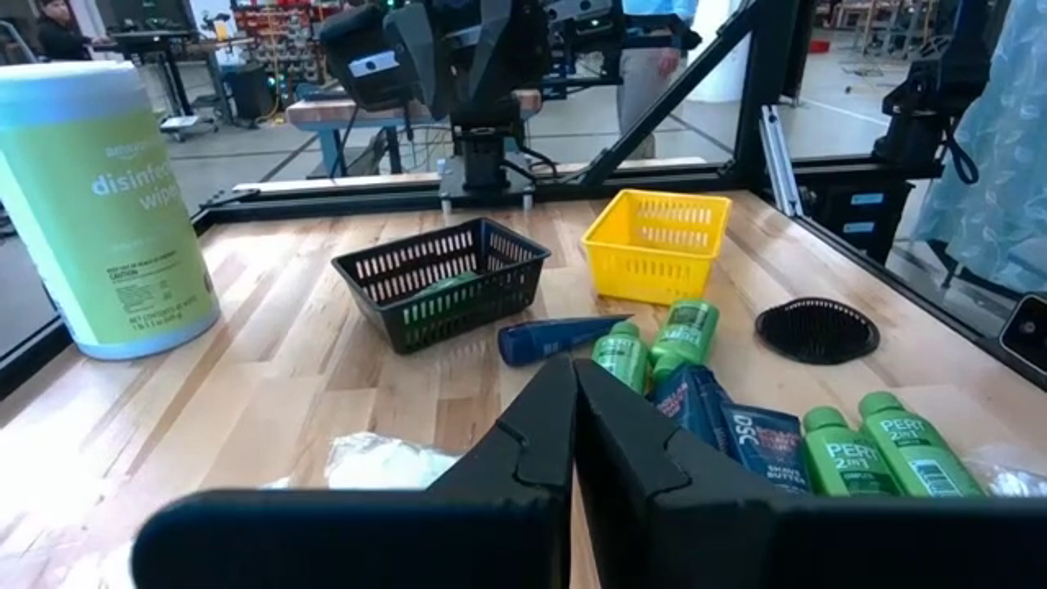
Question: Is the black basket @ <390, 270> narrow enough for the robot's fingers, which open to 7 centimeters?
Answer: No.

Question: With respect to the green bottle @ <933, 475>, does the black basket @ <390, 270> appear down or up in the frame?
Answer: up

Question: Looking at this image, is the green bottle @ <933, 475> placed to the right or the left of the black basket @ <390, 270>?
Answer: right

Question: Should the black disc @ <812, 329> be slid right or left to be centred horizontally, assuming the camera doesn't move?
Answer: left

